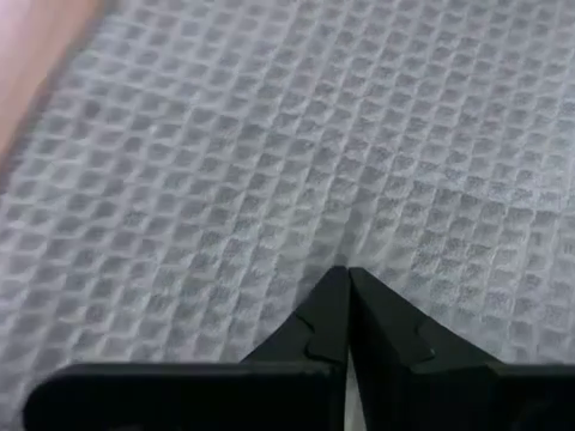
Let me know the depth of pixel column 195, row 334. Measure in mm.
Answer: 109 millimeters
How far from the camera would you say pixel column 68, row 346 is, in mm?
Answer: 108 millimeters
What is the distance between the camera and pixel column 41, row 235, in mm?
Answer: 113 millimeters
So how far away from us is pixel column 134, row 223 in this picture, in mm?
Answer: 116 millimeters
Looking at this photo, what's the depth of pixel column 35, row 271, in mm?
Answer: 111 millimeters
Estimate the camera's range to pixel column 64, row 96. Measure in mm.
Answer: 123 millimeters
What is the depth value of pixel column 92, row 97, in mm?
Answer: 123 millimeters
